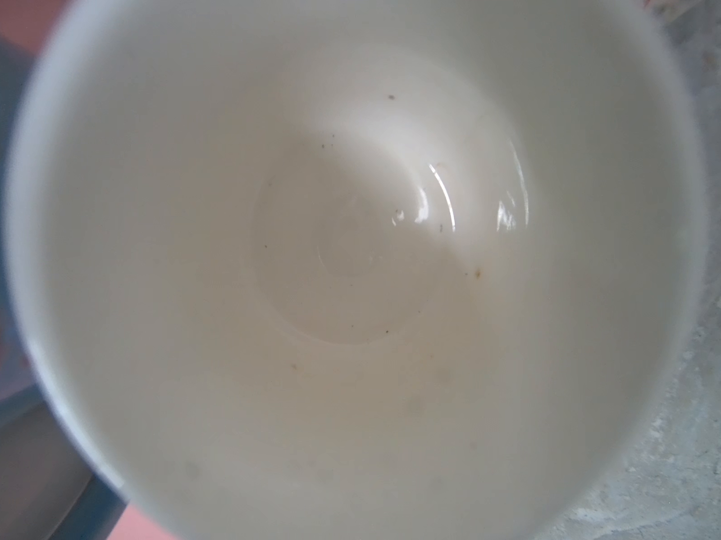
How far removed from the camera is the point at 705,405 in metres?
0.150

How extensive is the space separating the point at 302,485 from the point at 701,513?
0.243 meters

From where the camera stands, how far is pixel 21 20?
104mm

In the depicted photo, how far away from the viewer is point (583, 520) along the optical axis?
0.158 m

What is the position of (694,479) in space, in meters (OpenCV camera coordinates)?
(0.175, 0.102, 0.157)

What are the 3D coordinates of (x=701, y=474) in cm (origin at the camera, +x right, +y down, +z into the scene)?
(17.8, 9.9, 15.7)

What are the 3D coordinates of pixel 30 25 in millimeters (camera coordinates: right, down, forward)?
(-109, -76, 104)

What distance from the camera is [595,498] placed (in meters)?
0.155

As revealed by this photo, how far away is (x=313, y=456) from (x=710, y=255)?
18.4 cm

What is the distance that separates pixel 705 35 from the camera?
0.122 metres

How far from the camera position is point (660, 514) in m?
0.160

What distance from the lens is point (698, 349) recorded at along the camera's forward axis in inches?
5.67

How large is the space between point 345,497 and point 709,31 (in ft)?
0.617

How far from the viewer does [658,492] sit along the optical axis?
0.157 metres

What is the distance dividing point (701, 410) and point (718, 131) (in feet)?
0.394

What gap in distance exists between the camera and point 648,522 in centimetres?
16.0
